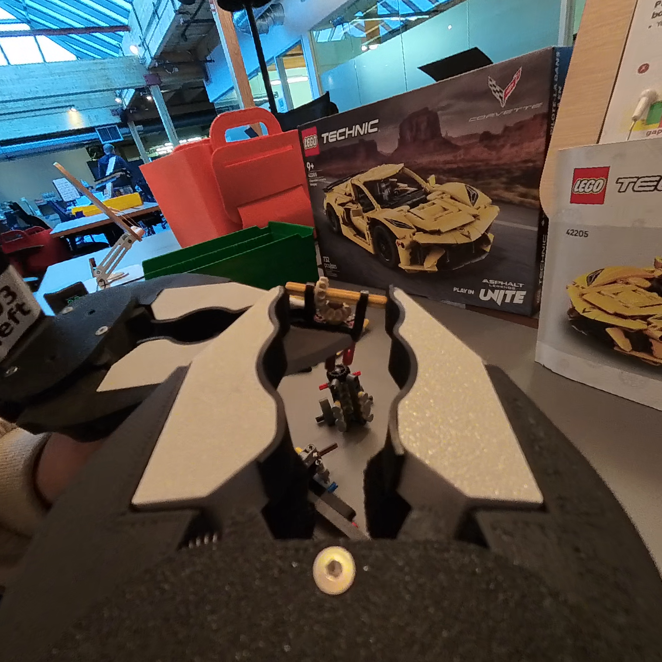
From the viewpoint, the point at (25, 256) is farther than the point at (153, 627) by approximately 8.5 ft.
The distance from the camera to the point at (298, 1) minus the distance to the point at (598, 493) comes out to 15.8 ft.
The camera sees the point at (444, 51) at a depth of 12.4 ft.
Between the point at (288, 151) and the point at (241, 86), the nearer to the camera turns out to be the point at (288, 151).
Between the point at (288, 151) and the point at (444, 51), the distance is 13.9 ft.
